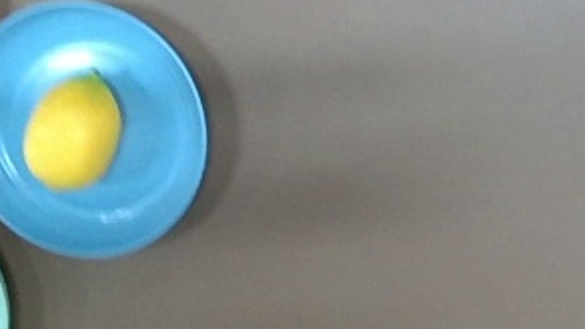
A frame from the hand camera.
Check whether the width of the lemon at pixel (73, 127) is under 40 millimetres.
no

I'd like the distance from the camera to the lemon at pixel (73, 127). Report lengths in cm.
55 centimetres

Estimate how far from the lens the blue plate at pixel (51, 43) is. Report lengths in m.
0.61 metres

